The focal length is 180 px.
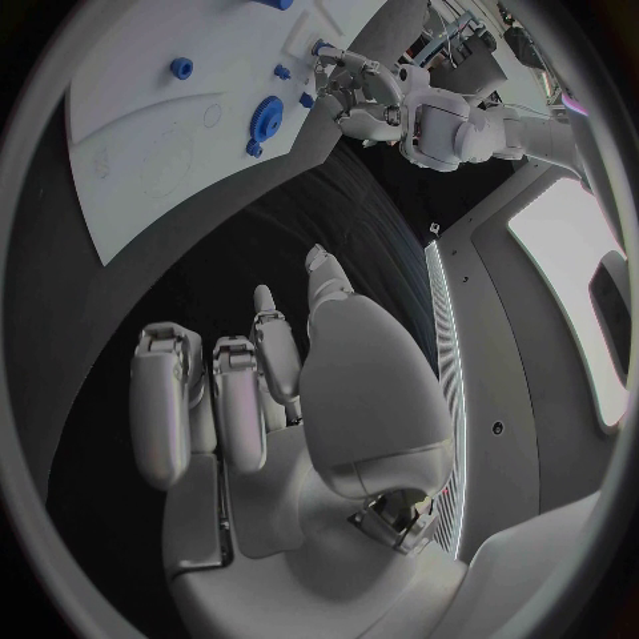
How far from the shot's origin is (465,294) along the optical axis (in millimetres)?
1564

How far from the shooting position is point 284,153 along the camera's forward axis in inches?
12.84

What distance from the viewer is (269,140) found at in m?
0.247

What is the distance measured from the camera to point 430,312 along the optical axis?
1.864 meters

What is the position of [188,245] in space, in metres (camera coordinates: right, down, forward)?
(-0.214, -0.099, 0.249)

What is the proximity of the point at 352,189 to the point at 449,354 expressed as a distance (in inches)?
62.94

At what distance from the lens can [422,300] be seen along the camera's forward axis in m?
1.794

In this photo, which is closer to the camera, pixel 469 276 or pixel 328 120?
pixel 328 120

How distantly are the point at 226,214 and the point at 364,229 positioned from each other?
1.353m

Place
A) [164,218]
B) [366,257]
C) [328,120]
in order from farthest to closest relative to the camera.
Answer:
[366,257], [328,120], [164,218]

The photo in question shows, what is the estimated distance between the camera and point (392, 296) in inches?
54.28

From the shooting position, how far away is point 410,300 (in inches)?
62.61

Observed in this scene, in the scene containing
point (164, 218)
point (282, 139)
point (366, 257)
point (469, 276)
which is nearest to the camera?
point (164, 218)

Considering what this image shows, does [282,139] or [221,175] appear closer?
[221,175]

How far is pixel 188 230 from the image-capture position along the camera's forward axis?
0.226m

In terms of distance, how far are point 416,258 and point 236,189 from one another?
244.0 centimetres

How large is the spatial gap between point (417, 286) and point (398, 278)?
45.7 cm

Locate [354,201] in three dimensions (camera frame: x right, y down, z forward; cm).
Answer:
(37.3, -87.8, 152.1)

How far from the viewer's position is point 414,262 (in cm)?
204.3

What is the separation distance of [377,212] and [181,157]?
6.709 ft

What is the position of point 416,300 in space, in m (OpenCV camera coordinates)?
(1.042, -0.154, 1.675)
